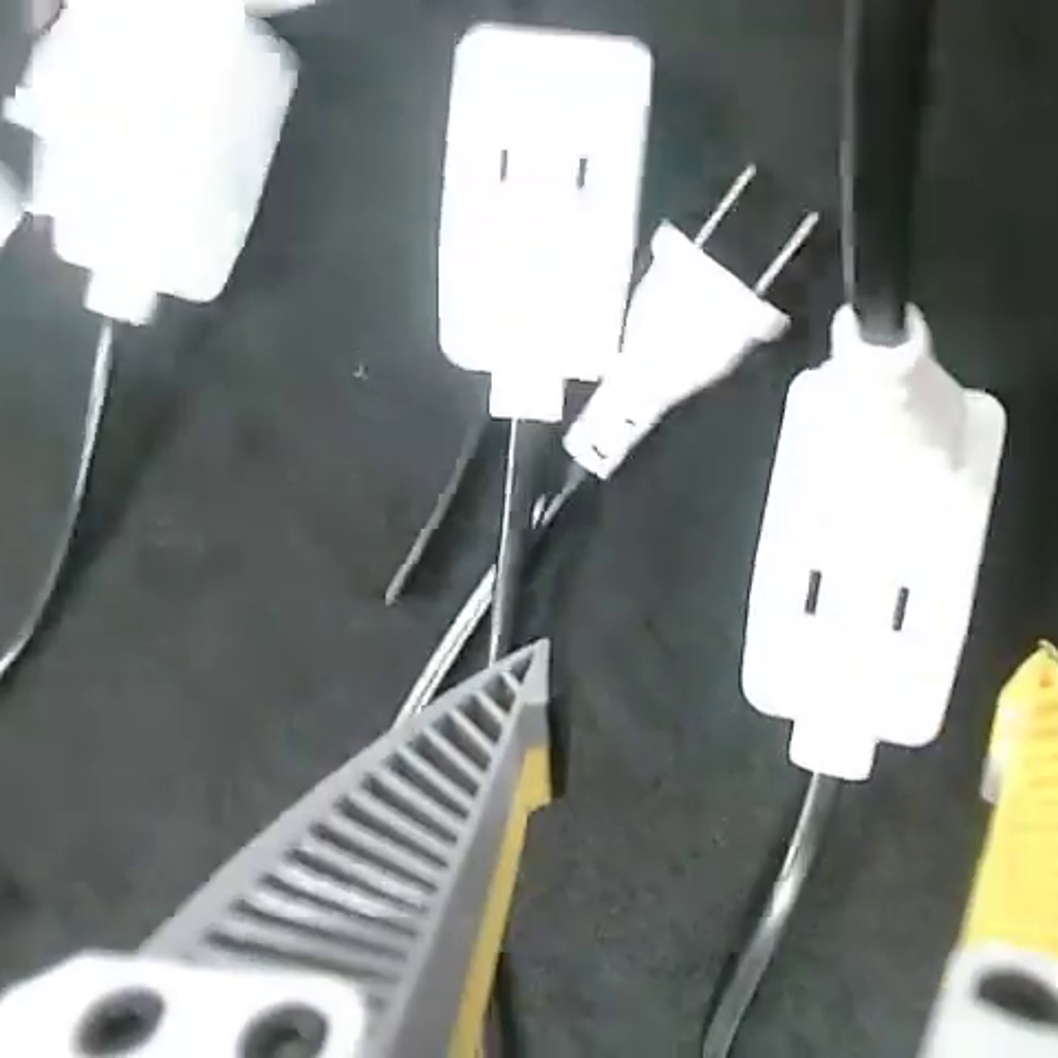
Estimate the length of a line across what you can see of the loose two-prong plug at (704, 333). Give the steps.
True size ≈ 2.0 cm
Opposite edges: (632, 302), (747, 352)
Size in the image = √((747 - 632)² + (352 - 302)²) = 125 px
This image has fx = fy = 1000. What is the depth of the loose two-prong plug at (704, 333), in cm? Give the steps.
Depth = focal length · true size / size in the image = 1000 · 2.0 / 125 = 16.0 cm
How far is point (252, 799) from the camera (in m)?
0.19
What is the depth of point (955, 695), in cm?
15.3
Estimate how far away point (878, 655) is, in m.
0.14
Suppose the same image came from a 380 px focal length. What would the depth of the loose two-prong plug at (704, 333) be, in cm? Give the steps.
Depth = focal length · true size / size in the image = 380 · 2.0 / 125 = 6.1 cm
